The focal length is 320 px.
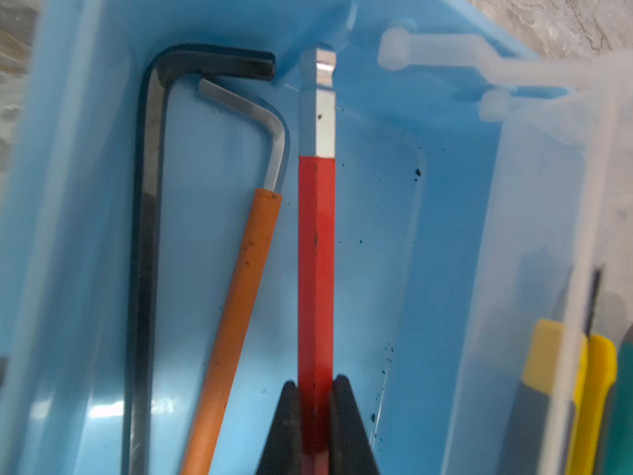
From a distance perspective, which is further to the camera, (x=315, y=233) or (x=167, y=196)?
(x=167, y=196)

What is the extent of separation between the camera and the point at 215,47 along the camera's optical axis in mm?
106

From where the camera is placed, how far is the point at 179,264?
0.123 metres

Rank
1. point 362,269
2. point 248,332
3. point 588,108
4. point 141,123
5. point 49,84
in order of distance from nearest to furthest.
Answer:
point 49,84
point 588,108
point 141,123
point 248,332
point 362,269

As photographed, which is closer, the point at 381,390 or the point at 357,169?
the point at 357,169

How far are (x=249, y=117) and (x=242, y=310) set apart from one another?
0.073 metres

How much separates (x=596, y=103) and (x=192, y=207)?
123mm

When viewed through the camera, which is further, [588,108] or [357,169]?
[357,169]

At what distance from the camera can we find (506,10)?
0.640ft

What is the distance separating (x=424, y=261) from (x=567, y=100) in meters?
0.104

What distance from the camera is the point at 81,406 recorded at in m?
0.110

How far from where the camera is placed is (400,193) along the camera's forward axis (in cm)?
16.8

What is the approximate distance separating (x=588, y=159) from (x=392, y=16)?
57 mm

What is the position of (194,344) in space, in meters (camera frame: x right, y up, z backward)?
(-0.050, -0.040, -0.129)

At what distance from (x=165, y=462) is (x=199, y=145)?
118mm

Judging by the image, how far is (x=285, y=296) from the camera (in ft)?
0.476

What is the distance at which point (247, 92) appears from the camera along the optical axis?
0.124 meters

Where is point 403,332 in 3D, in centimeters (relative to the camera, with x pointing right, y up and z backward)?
(4.6, -4.7, -17.5)

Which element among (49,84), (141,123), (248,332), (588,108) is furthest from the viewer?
(248,332)

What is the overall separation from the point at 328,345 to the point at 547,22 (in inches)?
10.24

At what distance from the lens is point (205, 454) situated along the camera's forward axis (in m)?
0.127

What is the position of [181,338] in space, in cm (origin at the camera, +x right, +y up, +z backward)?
(-5.4, -3.7, -12.7)

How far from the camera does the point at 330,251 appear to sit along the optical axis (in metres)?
0.092
